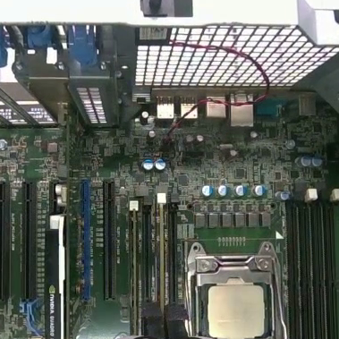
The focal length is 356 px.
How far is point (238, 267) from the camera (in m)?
0.272
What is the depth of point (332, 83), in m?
0.222
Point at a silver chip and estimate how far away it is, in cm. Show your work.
Location: (239, 309)
Edges: (207, 311), (265, 311)
Span in the image = 265 - 207 = 58 px
Actual span ≈ 4.4 cm
Depth = focal length * actual span / span in the image = 356 * 4.4 / 58 = 27.0 cm
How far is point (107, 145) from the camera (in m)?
0.280
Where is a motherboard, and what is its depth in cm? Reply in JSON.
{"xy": [231, 156], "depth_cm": 27.8}
